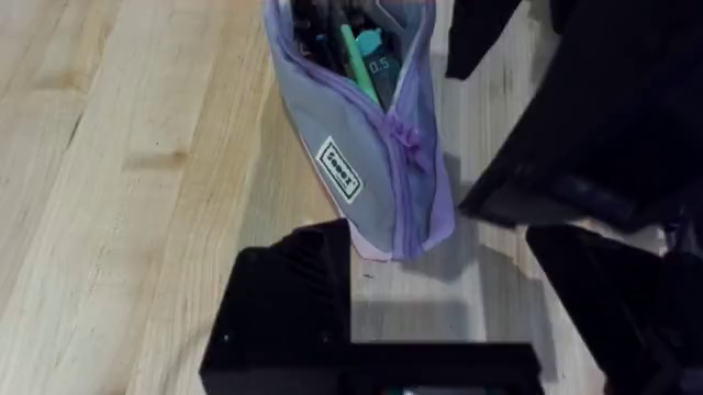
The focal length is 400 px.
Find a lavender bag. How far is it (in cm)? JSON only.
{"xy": [363, 165], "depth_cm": 22.7}
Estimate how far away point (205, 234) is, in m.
0.282
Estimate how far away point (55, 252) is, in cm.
27.4
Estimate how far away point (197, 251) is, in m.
0.278
